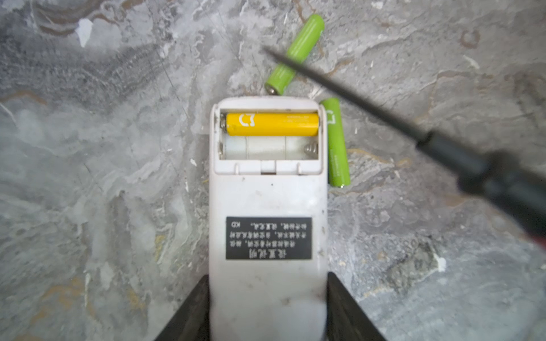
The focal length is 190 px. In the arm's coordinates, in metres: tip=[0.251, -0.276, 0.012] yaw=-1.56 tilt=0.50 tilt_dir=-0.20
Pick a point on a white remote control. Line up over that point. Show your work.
White remote control: at (267, 192)
Where the gripper would land: (265, 286)
Error right in the picture ≈ -0.001 m
Error up in the picture ≈ 0.044 m
Picture right, in the arm's axes = (cos(yaw), sin(yaw)) = (cos(-1.56), sin(-1.56)) = (0.011, -1.000)
Picture up, in the arm's axes = (-sin(yaw), cos(yaw)) = (1.000, 0.011)
Move = error right × picture right + error up × picture up = -0.001 × (0.011, -1.000) + 0.044 × (1.000, 0.011) = (0.044, 0.001) m
Goal = tip + move = (0.251, -0.276) + (0.044, 0.001) = (0.295, -0.275) m
Distance to move = √(0.044² + 0.001²) = 0.044 m
Lined up already (within 0.02 m)? 0.044 ≥ 0.02, so no
